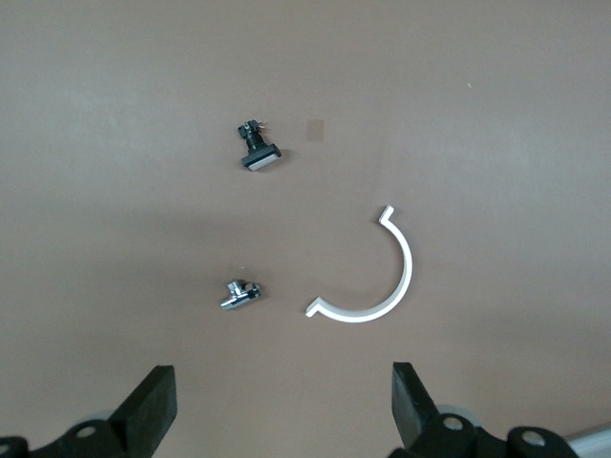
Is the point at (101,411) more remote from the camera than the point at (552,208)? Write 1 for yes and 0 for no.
1

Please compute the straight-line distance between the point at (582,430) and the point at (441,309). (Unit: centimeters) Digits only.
28.0

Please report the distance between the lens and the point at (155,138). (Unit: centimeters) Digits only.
53.7

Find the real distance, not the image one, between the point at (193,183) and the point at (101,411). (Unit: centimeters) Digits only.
40.4

